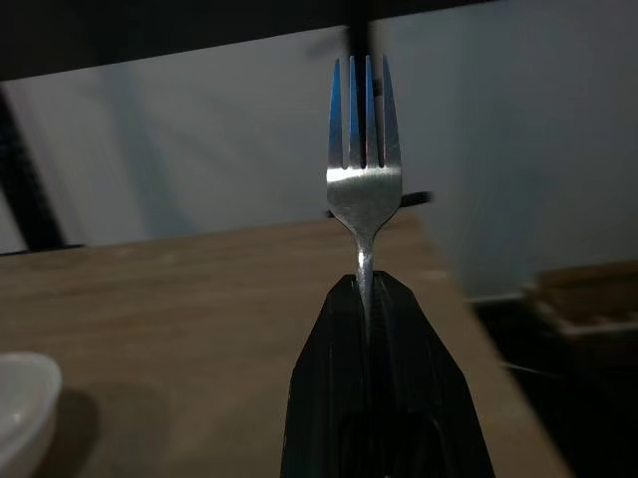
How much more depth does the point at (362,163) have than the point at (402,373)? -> 5.2cm
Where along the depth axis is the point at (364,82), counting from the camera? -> 14.5cm
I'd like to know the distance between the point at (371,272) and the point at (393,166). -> 3.6cm
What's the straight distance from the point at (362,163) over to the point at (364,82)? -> 4.1cm
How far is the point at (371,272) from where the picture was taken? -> 9.9cm
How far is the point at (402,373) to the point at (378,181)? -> 6.2cm
